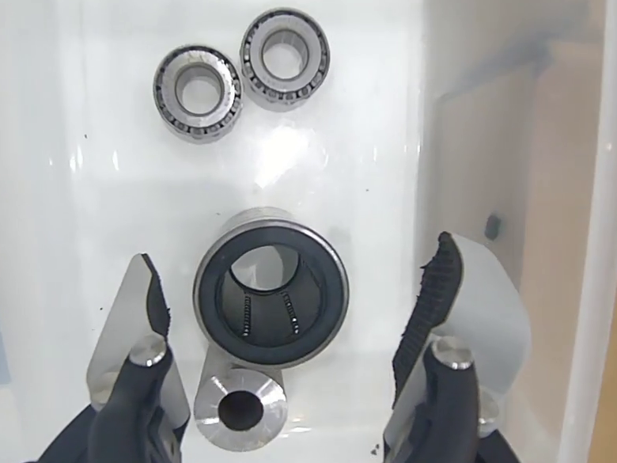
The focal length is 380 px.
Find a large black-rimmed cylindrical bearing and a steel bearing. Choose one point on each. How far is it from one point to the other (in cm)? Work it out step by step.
Large black-rimmed cylindrical bearing: at (270, 285), depth ≈ 19.0 cm
Steel bearing: at (186, 64), depth ≈ 15.9 cm
Offset across the image ≈ 10.1 cm
Depth offset = 19.0 − 15.9 = 3.1 cm
Straight-line distance = √(offset across the image² + depth offset²) = √(10.1² + 3.1²) = 10.6 cm
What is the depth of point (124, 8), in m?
0.166
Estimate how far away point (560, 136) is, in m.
0.107
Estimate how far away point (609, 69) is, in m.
0.091
